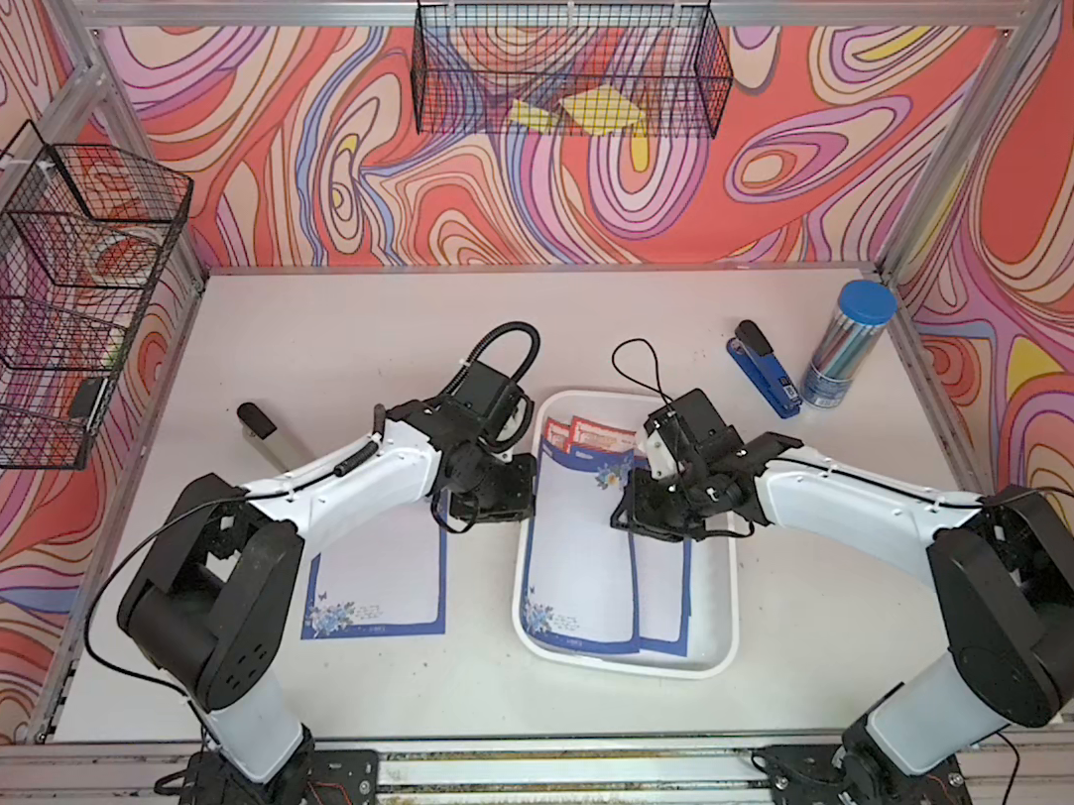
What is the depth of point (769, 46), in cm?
98.4
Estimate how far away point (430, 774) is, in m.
0.767
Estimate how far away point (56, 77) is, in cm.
89.8
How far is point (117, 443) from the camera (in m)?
1.041
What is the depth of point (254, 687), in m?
0.500
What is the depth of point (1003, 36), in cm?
94.0
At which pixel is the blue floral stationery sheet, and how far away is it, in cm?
(371, 580), 89.6 cm
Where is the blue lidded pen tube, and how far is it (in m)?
(865, 305), 0.926 m
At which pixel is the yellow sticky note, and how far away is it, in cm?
(599, 109), 92.6 cm
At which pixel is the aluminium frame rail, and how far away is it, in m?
(93, 8), 0.890 m
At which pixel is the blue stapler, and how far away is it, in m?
(774, 379), 1.047 m
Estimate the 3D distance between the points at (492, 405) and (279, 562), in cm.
31.5
